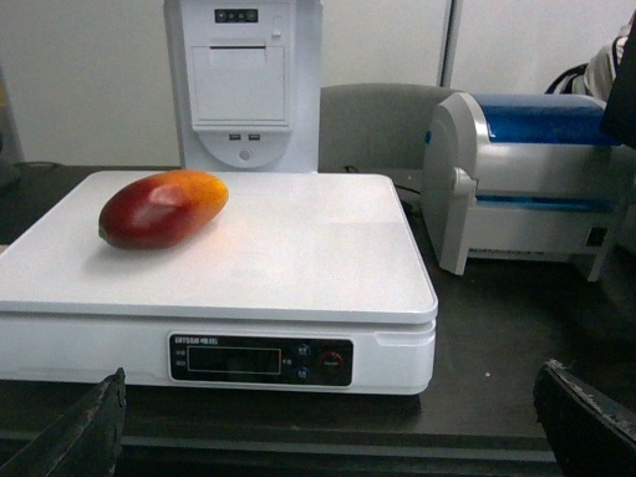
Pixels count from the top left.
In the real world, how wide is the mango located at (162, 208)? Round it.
6 cm.
